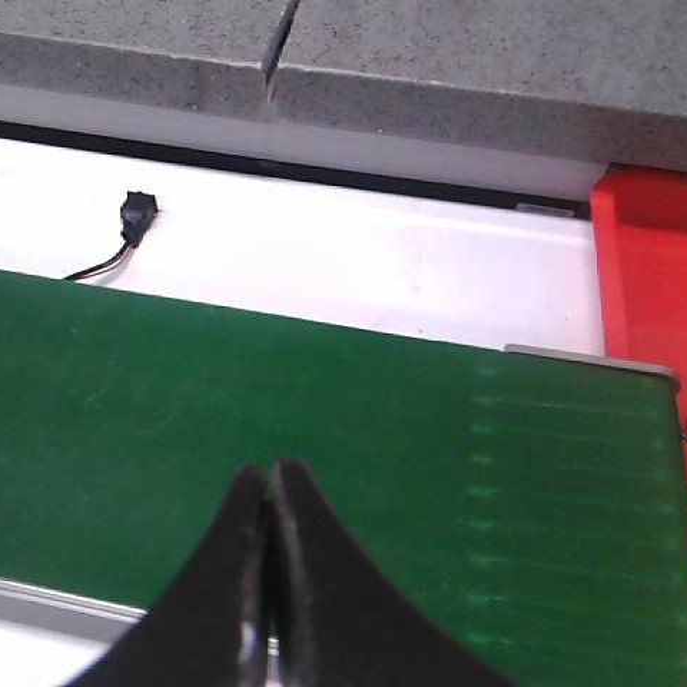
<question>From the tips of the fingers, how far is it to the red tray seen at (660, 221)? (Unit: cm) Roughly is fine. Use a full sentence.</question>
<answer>Right now, the red tray is 45 cm from the gripper tips.</answer>
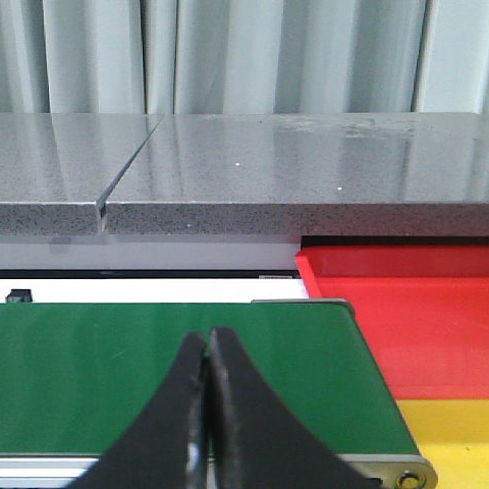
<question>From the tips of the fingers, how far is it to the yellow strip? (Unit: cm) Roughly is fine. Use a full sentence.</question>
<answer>Right now, the yellow strip is 31 cm from the gripper tips.</answer>
